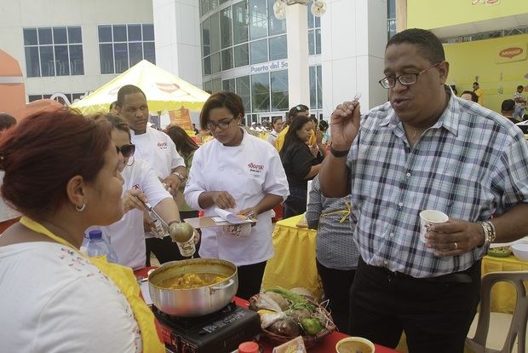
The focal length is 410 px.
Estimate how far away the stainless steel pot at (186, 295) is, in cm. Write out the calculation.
Opposite edges: (148, 287), (237, 287)
Physical span ≈ 30.3 cm
Span in the image = 237 - 148 = 89 px
Distance = focal length · physical span / span in the image = 410 · 30.3 / 89 = 139.6 cm
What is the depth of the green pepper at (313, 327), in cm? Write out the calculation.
Opposite edges: (301, 326), (323, 326)
Physical span ≈ 8.6 cm
Span in the image = 323 - 301 = 22 px
Distance = focal length · physical span / span in the image = 410 · 8.6 / 22 = 160.3 cm
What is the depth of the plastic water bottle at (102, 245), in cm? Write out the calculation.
Opposite edges: (93, 229), (112, 262)
Physical span ≈ 18.1 cm
Span in the image = √((112 - 93)² + (262 - 229)²) = 38 px
Distance = focal length · physical span / span in the image = 410 · 18.1 / 38 = 195.3 cm
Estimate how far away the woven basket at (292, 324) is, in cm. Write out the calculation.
Opposite edges: (250, 308), (333, 322)
Physical span ≈ 31.7 cm
Span in the image = √((333 - 250)² + (322 - 308)²) = 84 px
Distance = focal length · physical span / span in the image = 410 · 31.7 / 84 = 154.7 cm
